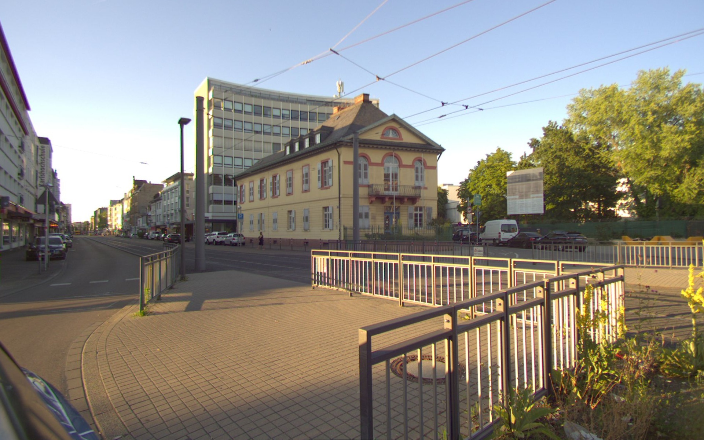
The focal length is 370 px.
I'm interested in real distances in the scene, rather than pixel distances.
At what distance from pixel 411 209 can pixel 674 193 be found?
35.4 metres

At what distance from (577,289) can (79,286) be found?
13696mm

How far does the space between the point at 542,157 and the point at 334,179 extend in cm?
3979

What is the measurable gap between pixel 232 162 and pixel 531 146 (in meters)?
49.7

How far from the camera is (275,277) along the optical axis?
11530 mm

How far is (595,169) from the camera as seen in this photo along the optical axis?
55.2m

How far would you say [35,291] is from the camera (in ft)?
33.4

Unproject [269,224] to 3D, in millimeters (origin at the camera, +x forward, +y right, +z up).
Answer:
(42778, -9042, -717)

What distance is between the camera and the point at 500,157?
7547 cm

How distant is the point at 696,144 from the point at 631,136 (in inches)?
288

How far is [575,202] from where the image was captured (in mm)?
52535

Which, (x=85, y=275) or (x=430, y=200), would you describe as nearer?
(x=85, y=275)

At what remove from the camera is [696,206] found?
146 ft

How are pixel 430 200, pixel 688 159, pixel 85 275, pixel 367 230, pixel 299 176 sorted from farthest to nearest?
1. pixel 688 159
2. pixel 299 176
3. pixel 430 200
4. pixel 367 230
5. pixel 85 275

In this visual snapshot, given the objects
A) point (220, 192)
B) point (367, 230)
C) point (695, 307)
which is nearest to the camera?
point (695, 307)

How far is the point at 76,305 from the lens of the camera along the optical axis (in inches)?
308

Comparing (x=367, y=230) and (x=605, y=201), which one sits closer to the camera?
(x=367, y=230)

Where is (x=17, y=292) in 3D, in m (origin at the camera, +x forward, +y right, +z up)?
(10.01, -9.01, -1.97)

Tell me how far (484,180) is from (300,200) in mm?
49077

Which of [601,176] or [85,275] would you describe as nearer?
[85,275]

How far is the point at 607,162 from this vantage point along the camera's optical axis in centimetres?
4774

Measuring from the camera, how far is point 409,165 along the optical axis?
3323 cm

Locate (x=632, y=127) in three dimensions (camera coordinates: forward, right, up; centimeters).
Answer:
(4455, 3479, 1079)
